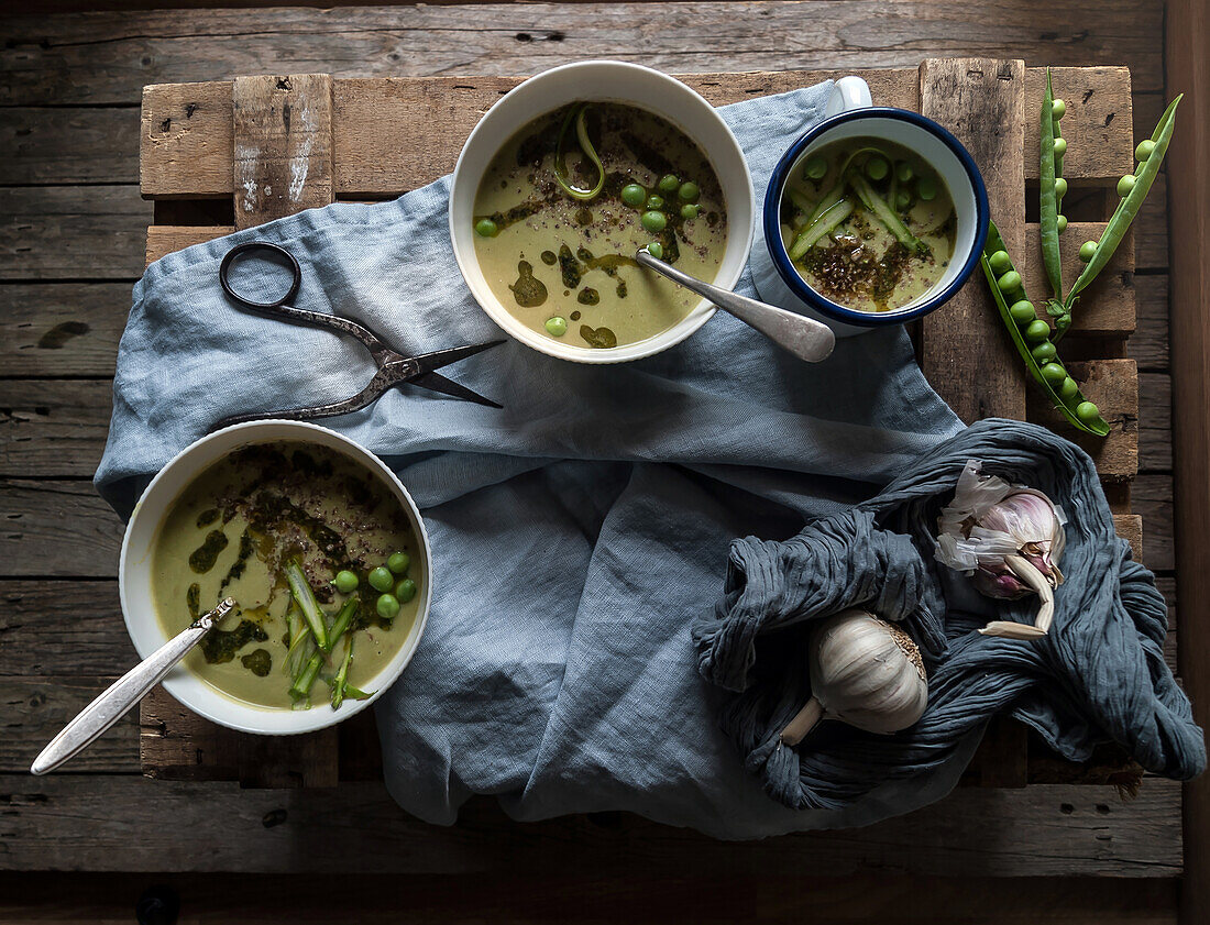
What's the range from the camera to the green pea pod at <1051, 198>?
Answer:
21.6 inches
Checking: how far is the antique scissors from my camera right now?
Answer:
21.5 inches
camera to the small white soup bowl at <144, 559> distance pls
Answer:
20.2 inches
